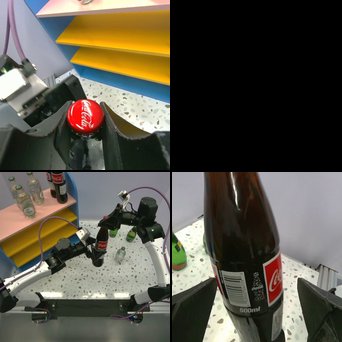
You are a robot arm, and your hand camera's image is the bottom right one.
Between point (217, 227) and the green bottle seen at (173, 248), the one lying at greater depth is the green bottle seen at (173, 248).
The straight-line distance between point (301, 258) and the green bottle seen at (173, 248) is 59 cm.
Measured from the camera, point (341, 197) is 50 cm away.
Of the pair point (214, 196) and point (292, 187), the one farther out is point (292, 187).
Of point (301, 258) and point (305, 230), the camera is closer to point (305, 230).
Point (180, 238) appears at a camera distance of 66 cm.
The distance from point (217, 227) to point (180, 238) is 66 cm.
